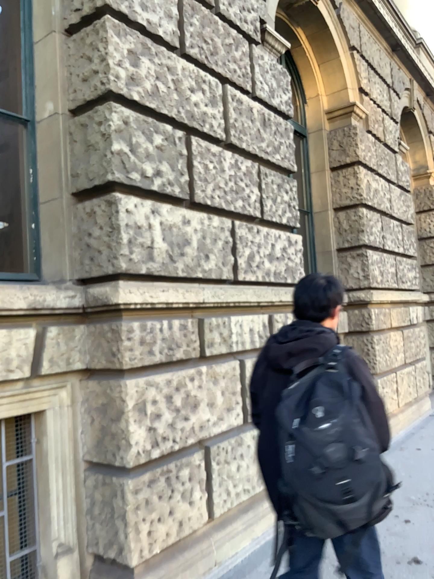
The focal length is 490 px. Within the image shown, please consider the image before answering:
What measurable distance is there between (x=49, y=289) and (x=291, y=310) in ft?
4.33

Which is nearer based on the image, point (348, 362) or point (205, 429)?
point (348, 362)

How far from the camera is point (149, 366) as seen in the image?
2848mm

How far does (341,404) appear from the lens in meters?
1.69

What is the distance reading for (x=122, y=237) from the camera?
8.66ft

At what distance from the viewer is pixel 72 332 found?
2645 millimetres

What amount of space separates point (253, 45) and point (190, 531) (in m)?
3.70

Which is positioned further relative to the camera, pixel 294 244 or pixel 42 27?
pixel 294 244

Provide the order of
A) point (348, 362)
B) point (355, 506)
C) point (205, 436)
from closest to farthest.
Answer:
point (355, 506) → point (348, 362) → point (205, 436)

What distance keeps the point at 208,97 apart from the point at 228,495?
272 centimetres

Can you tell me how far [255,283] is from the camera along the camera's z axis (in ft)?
12.1

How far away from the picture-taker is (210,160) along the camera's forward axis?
340 centimetres

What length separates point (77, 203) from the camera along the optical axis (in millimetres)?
2811

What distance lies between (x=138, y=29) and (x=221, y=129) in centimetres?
90

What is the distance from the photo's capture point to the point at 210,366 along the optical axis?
319cm

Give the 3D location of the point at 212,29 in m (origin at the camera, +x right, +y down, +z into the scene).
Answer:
(-0.03, -1.86, 3.58)

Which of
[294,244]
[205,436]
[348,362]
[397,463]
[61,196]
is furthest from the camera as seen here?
[397,463]

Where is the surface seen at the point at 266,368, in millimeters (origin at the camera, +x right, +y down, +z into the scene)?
(201, 339, 1931)

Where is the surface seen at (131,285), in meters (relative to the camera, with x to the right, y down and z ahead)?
(-0.48, 0.01, 2.73)

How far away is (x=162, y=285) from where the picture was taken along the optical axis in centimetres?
290

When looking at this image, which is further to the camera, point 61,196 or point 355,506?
point 61,196

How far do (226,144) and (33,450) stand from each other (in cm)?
239

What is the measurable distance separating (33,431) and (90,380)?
15.4 inches
